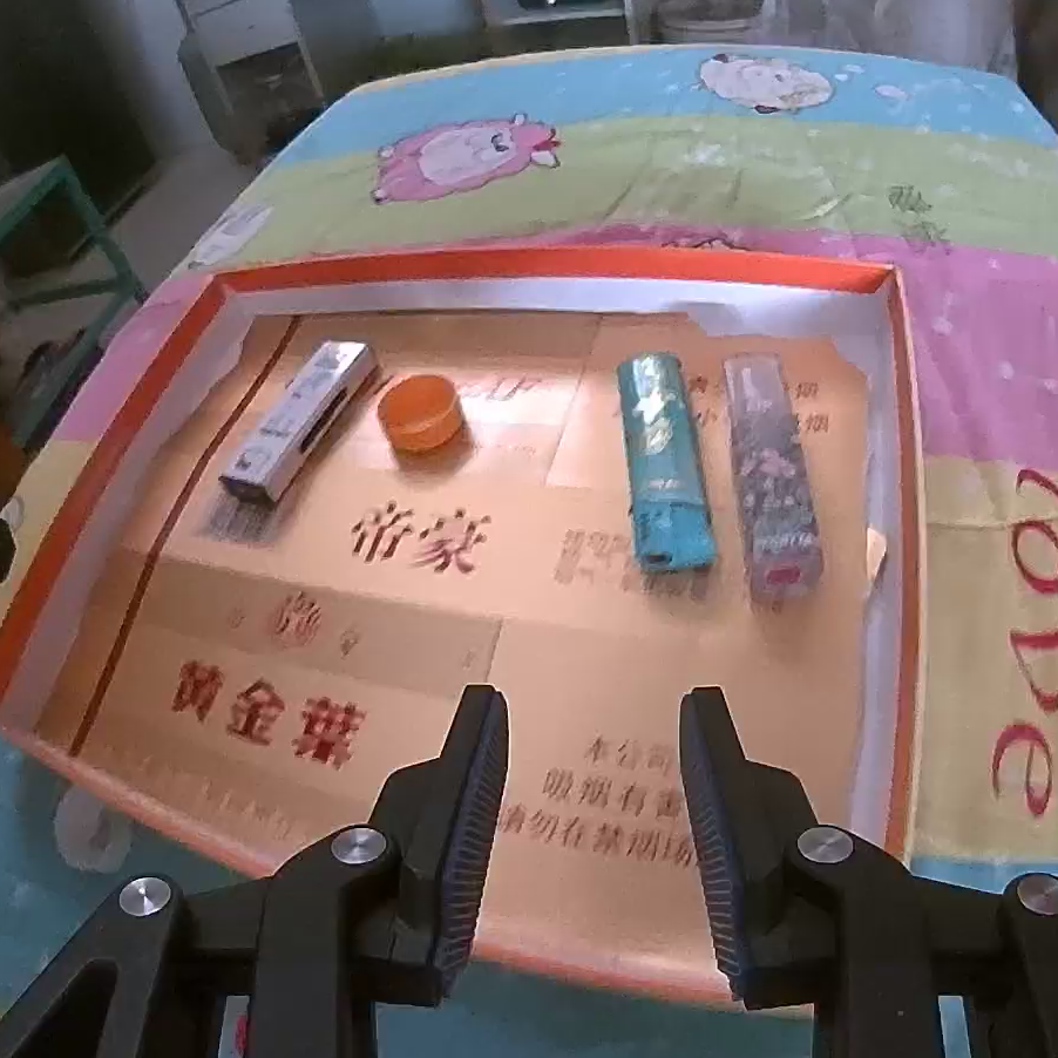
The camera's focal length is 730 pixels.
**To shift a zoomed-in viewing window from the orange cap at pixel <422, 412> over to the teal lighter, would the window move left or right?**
Right

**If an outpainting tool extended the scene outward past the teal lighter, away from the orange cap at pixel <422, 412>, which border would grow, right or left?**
Right

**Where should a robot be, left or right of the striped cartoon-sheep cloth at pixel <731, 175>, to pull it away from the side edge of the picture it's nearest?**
Left

